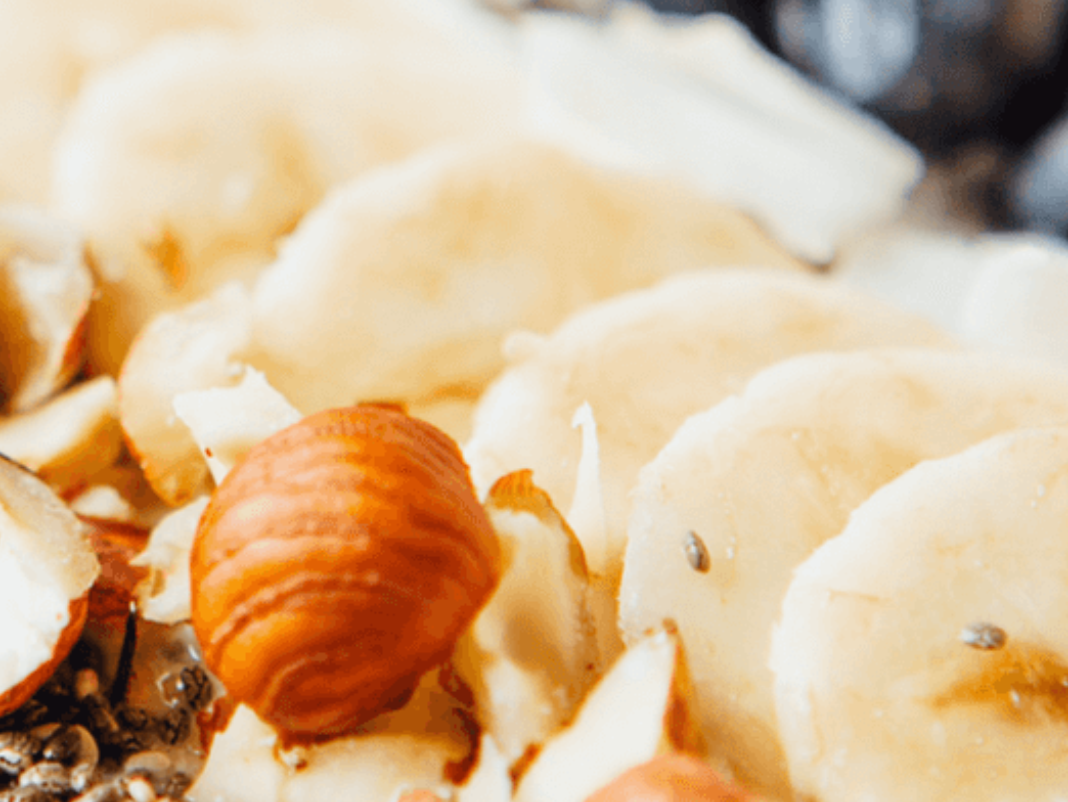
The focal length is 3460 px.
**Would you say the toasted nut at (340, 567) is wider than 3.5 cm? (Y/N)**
N

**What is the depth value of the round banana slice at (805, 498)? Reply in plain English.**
The camera is 17.0 cm from the round banana slice at (805, 498).

